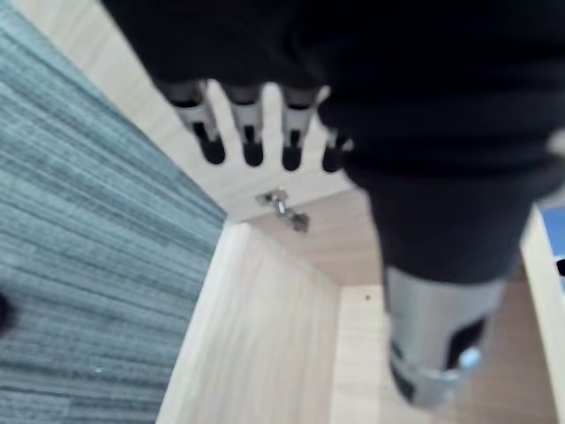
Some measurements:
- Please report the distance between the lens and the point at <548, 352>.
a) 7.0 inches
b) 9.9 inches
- a
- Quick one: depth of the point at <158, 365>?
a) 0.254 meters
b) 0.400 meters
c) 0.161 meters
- b
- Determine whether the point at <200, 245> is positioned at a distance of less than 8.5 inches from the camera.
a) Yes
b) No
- b
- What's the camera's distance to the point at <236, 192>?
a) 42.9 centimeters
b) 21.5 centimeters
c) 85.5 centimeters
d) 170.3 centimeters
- a
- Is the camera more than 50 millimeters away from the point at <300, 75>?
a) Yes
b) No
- a
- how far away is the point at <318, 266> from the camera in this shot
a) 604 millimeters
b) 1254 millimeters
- a
